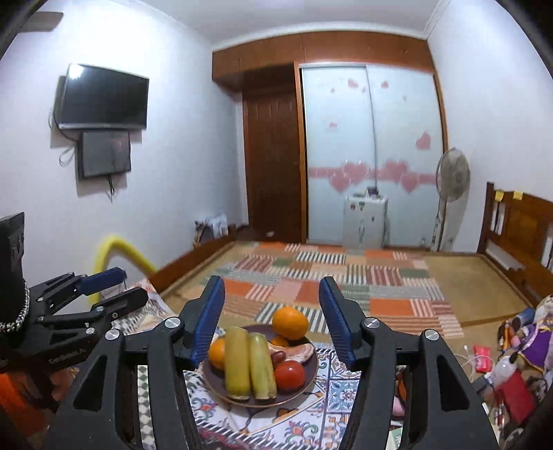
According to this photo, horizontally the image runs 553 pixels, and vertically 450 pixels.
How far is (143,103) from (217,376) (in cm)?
170.2

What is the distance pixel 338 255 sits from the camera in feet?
4.032

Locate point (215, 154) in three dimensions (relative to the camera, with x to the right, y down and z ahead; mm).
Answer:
(-647, -889, 2350)

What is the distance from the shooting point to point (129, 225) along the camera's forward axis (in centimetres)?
130.3

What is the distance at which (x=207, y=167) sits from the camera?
87.42 inches

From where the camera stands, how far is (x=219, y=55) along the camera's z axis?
1.934 meters

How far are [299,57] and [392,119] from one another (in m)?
1.157

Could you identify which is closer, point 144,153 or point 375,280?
point 375,280

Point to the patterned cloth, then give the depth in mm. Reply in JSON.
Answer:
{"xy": [331, 387], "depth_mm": 264}

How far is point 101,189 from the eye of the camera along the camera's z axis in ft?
3.443

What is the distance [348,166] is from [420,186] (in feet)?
2.544

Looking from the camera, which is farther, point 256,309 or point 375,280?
point 375,280

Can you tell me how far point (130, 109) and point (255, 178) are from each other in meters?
2.012

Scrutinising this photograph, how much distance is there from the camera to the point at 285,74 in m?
2.039

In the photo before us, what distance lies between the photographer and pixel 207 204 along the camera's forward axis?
2.275 metres

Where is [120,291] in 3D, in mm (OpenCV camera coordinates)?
(-1054, 430, 1186)

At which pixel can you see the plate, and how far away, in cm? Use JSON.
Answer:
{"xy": [304, 383], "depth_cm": 25.4}

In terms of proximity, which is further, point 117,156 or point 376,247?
point 376,247

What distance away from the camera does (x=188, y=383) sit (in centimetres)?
27.7

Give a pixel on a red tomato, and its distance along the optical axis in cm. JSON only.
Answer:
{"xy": [289, 375], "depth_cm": 25.2}
